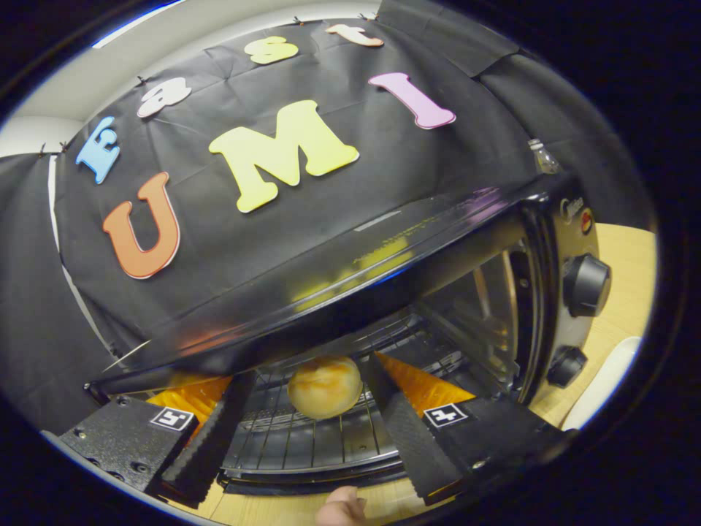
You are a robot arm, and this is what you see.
Input: For the spot at pixel 166,399 and the spot at pixel 269,186, whose distance to the camera is larger?
Output: spot at pixel 269,186
Input: Q: distance between the spot at pixel 388,191 and the spot at pixel 246,120 in cm? A rough figure will do. Just the number.
Output: 47
Input: If you measured straight from the spot at pixel 242,149 to the spot at pixel 190,182 with a ruler, what would you get in cm? A rough figure will do. Just the number.
Output: 18
Input: Give the depth of the spot at pixel 308,103 relative to the camera. Report lengths in cm. A rough figure will do. Just the number.
Output: 54
Input: I want to know how far the spot at pixel 190,182 is from the camera. Report lengths in cm. A rough figure will do. Just the number.
Output: 50
Input: How far back from the lens is the spot at pixel 242,149 in cm? A rough figure will do. Just the number.
Output: 52
Input: What's the distance from my viewpoint to the spot at pixel 388,191 in cm? A rough figure will do. Just the number.
Output: 57
